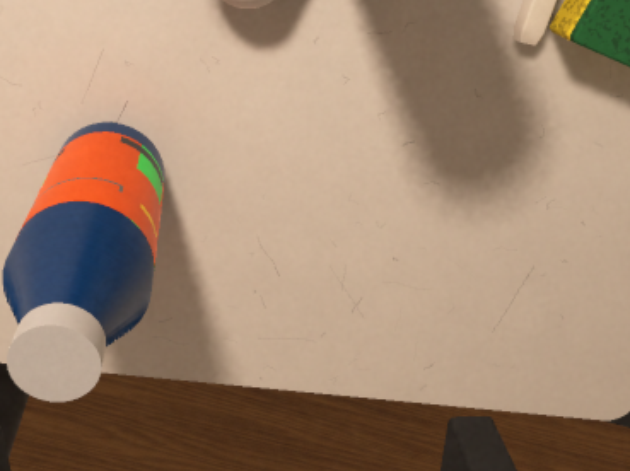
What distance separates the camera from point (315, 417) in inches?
64.08

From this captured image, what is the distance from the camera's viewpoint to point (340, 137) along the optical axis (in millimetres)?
383

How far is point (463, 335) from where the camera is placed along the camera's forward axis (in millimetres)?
449

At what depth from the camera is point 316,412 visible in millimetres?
1622

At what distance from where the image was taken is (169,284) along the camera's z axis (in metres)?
0.407

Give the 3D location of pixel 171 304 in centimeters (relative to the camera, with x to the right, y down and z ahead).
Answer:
(-8.1, 3.9, 41.3)

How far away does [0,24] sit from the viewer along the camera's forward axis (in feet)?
1.092

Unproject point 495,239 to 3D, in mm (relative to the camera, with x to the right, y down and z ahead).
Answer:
(98, 2, 422)

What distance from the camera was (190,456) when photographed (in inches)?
64.34

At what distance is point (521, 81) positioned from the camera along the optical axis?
38.3cm

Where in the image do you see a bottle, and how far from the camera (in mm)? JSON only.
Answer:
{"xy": [84, 260], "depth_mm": 252}
